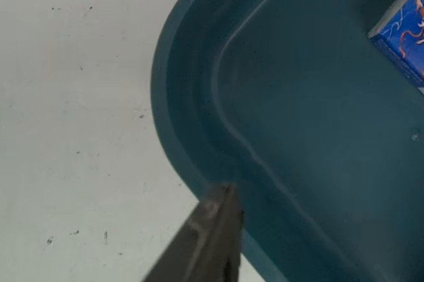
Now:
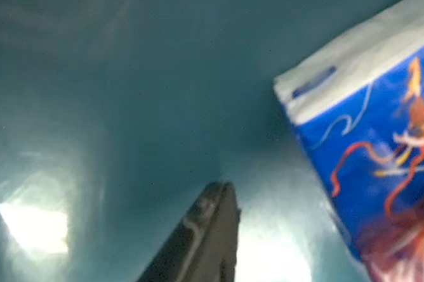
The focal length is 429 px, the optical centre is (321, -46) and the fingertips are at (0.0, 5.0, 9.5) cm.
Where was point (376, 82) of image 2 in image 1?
[406, 6]
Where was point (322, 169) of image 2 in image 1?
[394, 47]
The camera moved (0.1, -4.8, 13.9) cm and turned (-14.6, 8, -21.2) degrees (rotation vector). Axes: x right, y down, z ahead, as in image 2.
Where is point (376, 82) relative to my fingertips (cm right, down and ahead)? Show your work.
In image 1: (406, 6)
Lens distortion: small
Corrected for the turn = (406, 6) rotated by (14.6, -8, 21.2) degrees = (342, -86)
Parallax in y = -86 − 82 = -168 px
Pixels from centre = -86 − (-46) = -40 px
Depth = (focal length × move down − pixels from centre × move ahead) ÷ parallax = (429 × (-4.8) − (-40) × 13.9) ÷ (-168) = (-2059.2 − (-556)) ÷ (-168) = -1503.2 ÷ (-168) = 8.9 cm
Right of the camera ≈ 1.1 cm
Down from the camera ≈ 2.5 cm
Offset = (right, down, depth) − fingertips = (1.1, 2.5, 8.9) − (0.0, 5.0, 9.5) = (1.1, -2.5, -0.6) cm
If I closed now, would that point be between the fingertips? no
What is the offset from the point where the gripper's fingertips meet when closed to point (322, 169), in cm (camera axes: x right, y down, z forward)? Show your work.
In image 1: (394, 47)
Lens distortion: small
Corrected for the turn = (394, 47) rotated by (14.6, -8, 21.2) degrees = (316, -53)
Parallax in y = -53 − 169 = -222 px
Pixels from centre = -53 − (-46) = -7 px
Depth = (focal length × move down − pixels from centre × move ahead) ÷ parallax = (429 × (-4.8) − (-7) × 13.9) ÷ (-222) = (-2059.2 − (-97.3)) ÷ (-222) = -1961.9 ÷ (-222) = 8.8 cm
Right of the camera ≈ 0.0 cm
Down from the camera ≈ 4.2 cm
Offset = (right, down, depth) − fingertips = (0.0, 4.2, 8.8) − (0.0, 5.0, 9.5) = (0.0, -0.8, -0.7) cm
If I closed now, would that point be between the fingertips? maybe
